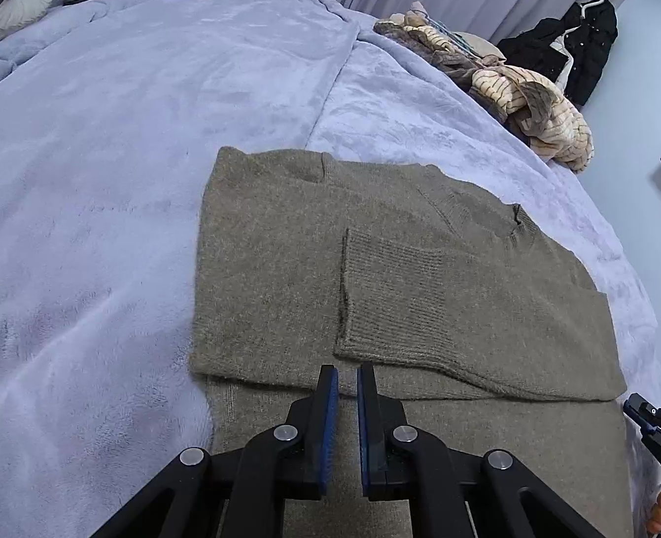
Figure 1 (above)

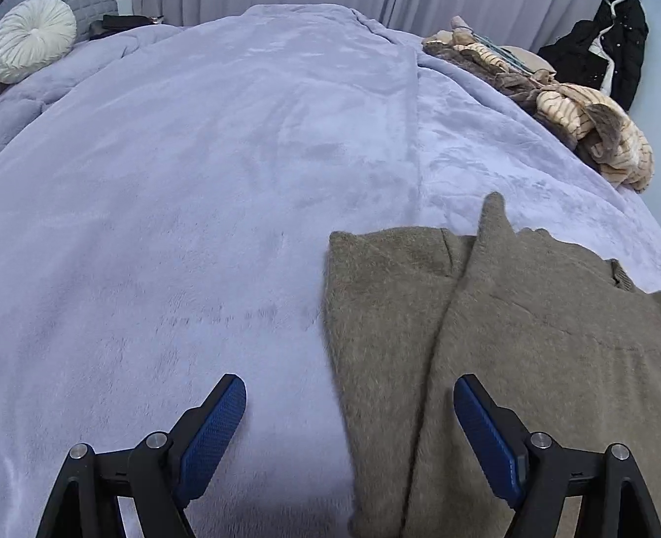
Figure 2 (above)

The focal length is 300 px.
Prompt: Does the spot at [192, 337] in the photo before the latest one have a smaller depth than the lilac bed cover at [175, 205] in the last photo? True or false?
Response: true

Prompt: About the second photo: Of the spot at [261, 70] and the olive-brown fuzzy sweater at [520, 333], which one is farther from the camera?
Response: the spot at [261, 70]

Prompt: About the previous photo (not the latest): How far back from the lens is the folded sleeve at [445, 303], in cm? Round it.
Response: roughly 19 cm

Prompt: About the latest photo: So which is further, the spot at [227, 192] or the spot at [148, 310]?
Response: the spot at [227, 192]

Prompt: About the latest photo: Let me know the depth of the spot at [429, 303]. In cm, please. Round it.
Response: roughly 16 cm

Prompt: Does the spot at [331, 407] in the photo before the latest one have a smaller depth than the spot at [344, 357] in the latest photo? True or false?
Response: true

